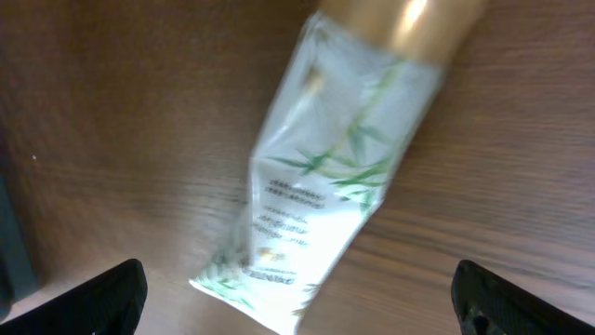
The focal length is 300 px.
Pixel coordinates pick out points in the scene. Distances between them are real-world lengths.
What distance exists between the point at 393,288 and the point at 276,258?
65 mm

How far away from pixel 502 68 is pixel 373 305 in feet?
0.430

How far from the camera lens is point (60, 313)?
6.4 cm

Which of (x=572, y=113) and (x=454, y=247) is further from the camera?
(x=454, y=247)

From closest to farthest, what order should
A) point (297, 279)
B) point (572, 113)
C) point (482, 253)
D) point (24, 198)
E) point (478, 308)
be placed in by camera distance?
1. point (478, 308)
2. point (572, 113)
3. point (482, 253)
4. point (297, 279)
5. point (24, 198)

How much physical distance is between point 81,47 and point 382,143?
239mm

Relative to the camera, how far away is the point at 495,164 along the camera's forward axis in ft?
0.398

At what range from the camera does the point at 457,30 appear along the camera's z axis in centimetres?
11.4

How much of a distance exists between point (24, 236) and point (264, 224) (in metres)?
0.415

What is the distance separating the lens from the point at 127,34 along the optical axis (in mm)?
199

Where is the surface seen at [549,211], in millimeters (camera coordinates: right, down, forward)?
(100, 18, 117)

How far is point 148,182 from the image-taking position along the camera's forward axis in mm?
232

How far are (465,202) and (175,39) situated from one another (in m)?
0.180

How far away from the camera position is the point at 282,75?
0.507ft

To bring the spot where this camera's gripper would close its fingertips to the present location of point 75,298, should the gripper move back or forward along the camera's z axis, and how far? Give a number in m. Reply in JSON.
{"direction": "back", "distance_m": 0.026}

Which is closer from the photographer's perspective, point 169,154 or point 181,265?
point 169,154

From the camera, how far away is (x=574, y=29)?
0.100 metres

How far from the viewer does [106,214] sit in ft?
0.897

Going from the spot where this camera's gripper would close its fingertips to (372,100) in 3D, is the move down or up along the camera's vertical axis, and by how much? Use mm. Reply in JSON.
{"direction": "up", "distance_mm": 58}

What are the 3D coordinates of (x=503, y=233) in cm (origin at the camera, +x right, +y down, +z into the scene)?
(8.8, 2.8, 12.7)

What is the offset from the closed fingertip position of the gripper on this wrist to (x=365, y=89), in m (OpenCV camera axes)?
(0.024, -0.061, 0.007)

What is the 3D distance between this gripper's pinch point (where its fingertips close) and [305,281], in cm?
6.4

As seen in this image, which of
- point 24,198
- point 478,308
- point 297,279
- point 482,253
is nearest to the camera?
point 478,308

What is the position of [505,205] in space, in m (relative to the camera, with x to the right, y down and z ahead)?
(0.087, 0.016, 0.123)

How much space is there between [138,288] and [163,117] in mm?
139

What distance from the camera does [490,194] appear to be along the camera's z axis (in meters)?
0.125
